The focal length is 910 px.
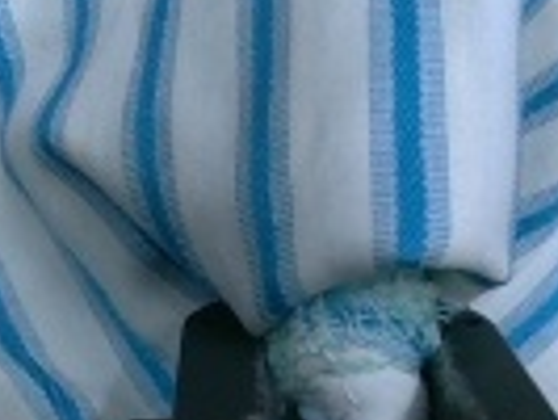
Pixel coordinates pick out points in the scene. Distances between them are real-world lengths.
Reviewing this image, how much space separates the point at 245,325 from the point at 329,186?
18mm

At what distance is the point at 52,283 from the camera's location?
0.102 metres

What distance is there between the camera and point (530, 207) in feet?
0.326

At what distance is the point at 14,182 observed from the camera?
0.102m

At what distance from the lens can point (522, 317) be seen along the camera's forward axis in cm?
10.1

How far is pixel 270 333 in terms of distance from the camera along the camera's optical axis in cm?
9.2

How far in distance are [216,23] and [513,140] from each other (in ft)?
0.103

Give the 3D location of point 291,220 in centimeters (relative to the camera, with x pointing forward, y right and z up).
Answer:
(8.8, 0.1, -0.1)

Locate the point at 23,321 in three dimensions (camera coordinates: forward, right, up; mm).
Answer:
(101, -29, -13)

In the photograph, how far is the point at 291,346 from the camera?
0.090 m

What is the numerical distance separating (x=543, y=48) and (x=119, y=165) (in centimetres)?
4.5

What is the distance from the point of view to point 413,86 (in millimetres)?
87

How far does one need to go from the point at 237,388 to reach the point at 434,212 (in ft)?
0.081

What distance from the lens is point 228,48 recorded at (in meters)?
0.091

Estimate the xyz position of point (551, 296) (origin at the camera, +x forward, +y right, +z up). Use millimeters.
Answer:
(102, 30, -10)

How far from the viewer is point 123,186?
9.3 cm
